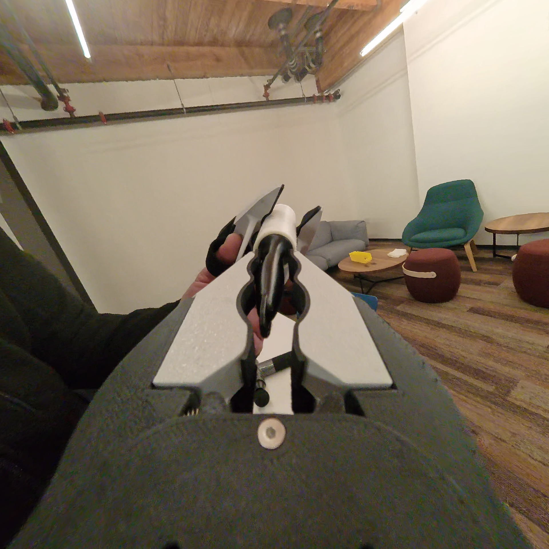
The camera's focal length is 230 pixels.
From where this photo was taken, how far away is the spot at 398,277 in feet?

9.5 ft

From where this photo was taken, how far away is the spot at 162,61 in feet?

9.5 ft

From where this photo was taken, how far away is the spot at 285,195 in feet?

12.9 ft

